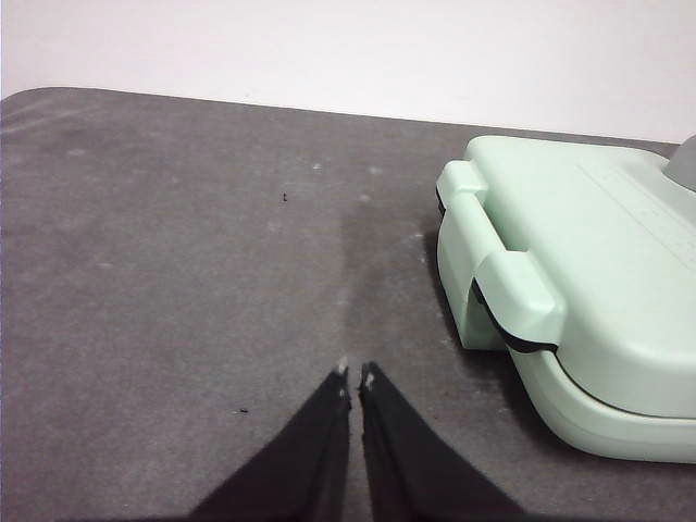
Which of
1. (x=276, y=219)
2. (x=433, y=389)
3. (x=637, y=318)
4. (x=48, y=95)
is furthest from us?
(x=48, y=95)

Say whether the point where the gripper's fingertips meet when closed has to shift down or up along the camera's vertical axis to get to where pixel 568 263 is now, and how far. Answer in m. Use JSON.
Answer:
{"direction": "up", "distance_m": 0.029}

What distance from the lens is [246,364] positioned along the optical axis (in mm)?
278

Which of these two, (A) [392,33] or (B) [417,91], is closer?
(A) [392,33]

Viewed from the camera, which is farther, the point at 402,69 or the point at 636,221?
the point at 402,69

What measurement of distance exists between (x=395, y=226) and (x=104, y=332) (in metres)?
0.241

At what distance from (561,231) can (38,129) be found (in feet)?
1.732

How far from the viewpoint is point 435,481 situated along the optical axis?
0.239 feet

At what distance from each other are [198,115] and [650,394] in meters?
0.571

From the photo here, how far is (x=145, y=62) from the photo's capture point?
0.641 metres

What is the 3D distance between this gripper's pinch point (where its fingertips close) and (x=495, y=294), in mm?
142

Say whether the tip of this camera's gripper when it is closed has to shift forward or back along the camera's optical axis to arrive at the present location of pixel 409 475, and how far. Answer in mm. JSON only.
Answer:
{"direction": "back", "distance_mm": 49}

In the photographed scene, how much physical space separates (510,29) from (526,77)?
70mm

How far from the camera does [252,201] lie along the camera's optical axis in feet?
1.446

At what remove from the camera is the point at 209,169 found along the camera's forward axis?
1.595ft

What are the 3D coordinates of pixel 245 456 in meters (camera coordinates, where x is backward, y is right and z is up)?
(-0.231, -0.052, -0.091)

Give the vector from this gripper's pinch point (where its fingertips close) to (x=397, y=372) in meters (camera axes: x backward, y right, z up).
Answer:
(-0.163, 0.023, -0.035)

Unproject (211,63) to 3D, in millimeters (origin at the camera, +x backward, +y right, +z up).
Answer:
(-647, -189, 258)

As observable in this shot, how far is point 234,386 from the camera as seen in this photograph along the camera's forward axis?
264mm

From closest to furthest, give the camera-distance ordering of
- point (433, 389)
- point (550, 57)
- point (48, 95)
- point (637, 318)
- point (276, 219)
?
point (637, 318) < point (433, 389) < point (276, 219) < point (48, 95) < point (550, 57)

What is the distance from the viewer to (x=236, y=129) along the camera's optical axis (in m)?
0.588

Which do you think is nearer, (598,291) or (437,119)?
(598,291)

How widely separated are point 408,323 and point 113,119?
45.0 cm

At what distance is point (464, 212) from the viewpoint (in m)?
0.312

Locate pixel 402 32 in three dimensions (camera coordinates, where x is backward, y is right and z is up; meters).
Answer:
(-0.642, 0.060, 0.297)

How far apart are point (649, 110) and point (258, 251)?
64.7 cm

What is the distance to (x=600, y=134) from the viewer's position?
2.421ft
